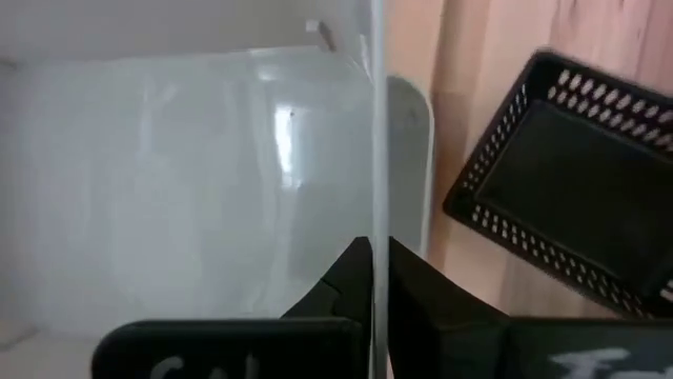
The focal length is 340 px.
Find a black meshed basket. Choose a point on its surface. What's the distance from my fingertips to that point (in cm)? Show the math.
Where the fingertips would meet: at (371, 252), depth ≈ 11.0 cm
Black meshed basket: at (562, 193), depth ≈ 24.2 cm
Forward = object depth - fingertip depth = 24.2 - 11.0 = 13.2 cm
Right of the fingertips ≈ 14.9 cm
Down from the fingertips ≈ -1.9 cm
Distance = √(forward² + right² + down²) = √(13.2² + 14.9² + (-1.9)²) = 20.0 cm
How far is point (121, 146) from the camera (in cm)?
21.3
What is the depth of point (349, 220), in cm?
19.4
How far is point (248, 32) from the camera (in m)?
0.189
